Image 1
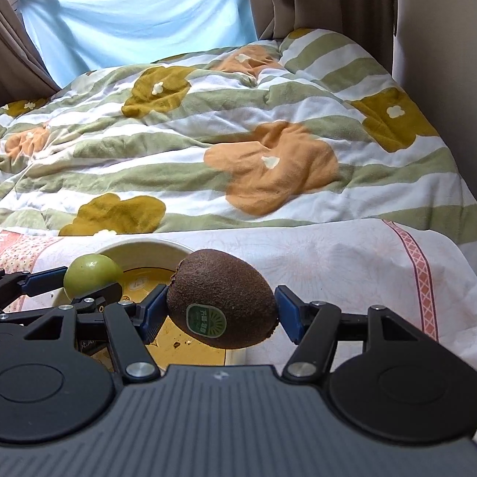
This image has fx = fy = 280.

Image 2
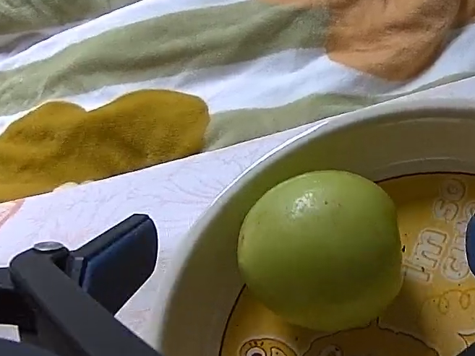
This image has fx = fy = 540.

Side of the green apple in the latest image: right.
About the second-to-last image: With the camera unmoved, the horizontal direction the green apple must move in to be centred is right.
